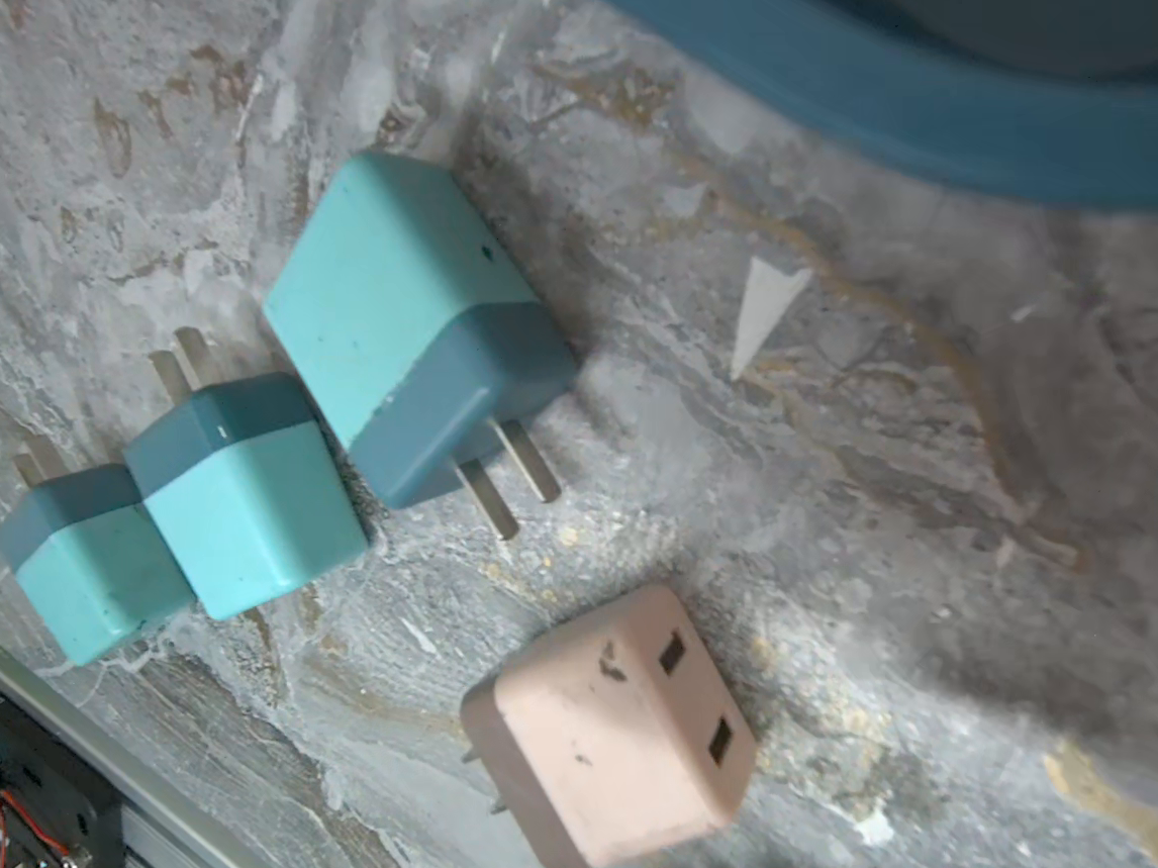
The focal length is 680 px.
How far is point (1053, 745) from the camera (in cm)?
11.4
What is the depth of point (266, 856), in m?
0.24
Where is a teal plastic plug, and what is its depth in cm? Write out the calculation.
Position in the image: (412, 324)
Edge pixels: (329, 420), (524, 281)
Size in pixels = √((524 − 329)² + (420 − 281)²) = 239 px
True size ≈ 4.3 cm
Distance from the camera = focal length × true size / size in pixels = 680 × 4.3 / 239 = 12.2 cm
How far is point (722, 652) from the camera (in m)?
0.14
